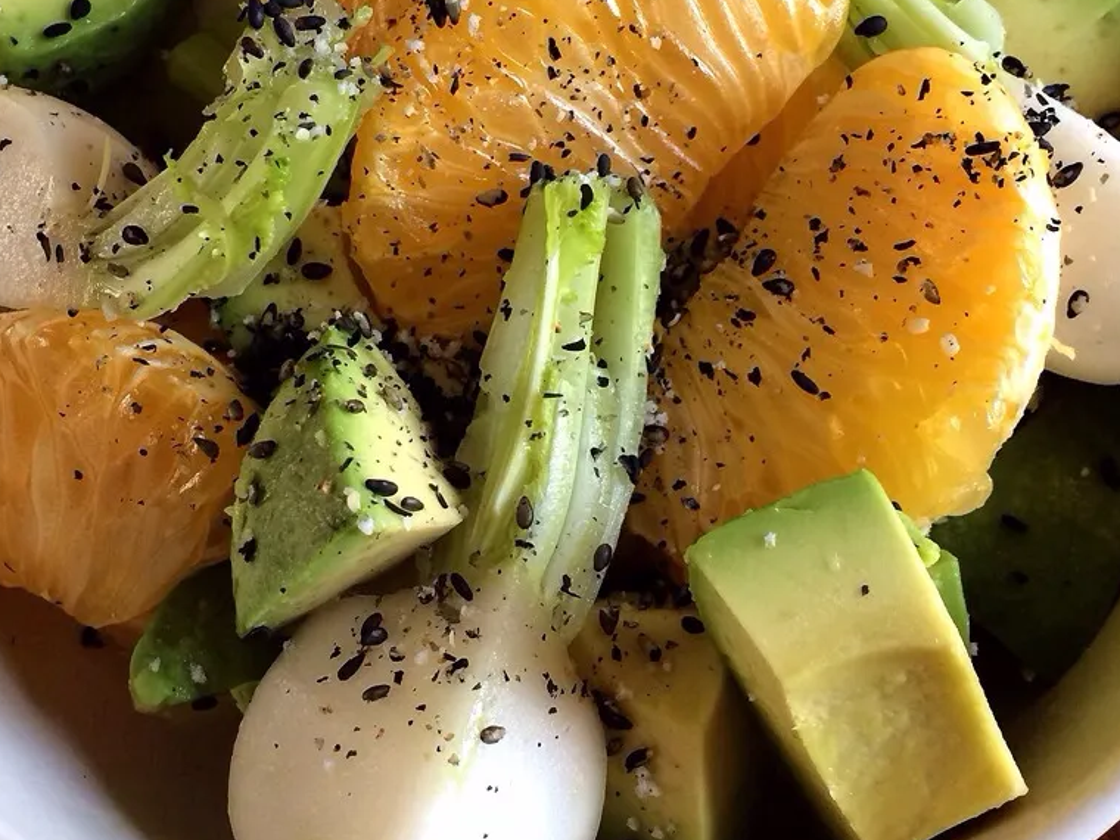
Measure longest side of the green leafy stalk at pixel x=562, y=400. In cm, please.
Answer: 3.7 cm
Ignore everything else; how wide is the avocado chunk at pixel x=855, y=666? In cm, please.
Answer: 1.7 cm
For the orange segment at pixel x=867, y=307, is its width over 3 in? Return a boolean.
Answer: False
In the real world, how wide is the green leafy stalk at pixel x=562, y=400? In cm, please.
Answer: 1.4 cm
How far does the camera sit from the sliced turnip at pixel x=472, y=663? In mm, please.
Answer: 178 mm
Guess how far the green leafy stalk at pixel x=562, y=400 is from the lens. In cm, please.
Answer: 18.5 cm
